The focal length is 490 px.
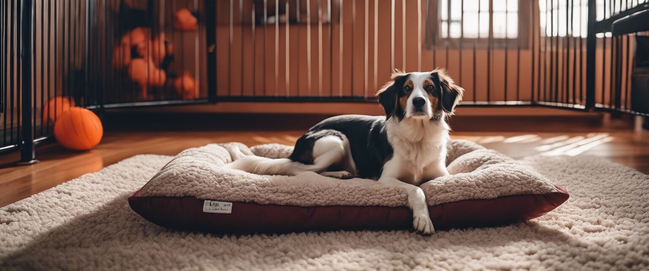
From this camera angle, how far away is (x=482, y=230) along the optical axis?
144 centimetres

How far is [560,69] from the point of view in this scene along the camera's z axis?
4945 millimetres

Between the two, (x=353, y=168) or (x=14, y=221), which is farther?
(x=353, y=168)

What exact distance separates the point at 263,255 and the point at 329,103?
366 centimetres

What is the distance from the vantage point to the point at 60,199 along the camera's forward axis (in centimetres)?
176

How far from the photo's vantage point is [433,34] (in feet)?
15.8

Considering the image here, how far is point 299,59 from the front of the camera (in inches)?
193

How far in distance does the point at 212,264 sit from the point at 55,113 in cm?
236

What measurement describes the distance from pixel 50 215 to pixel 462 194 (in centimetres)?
130

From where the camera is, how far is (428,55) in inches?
190

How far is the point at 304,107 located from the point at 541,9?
246cm

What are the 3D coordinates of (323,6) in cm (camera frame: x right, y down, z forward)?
(-1, -126, 480)

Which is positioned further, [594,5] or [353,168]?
[594,5]

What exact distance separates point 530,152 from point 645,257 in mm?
1915

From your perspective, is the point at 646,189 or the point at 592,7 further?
the point at 592,7

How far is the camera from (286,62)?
4.81 metres

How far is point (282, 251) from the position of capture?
4.22ft

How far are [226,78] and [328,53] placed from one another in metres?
1.08

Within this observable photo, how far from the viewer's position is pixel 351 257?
122 centimetres

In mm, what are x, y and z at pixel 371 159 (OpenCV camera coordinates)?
(186, 93, 1943)

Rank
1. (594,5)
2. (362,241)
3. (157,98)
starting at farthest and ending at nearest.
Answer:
(157,98), (594,5), (362,241)

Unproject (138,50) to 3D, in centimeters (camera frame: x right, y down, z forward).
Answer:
(-166, -76, 437)

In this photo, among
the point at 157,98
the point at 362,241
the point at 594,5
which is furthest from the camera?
the point at 157,98
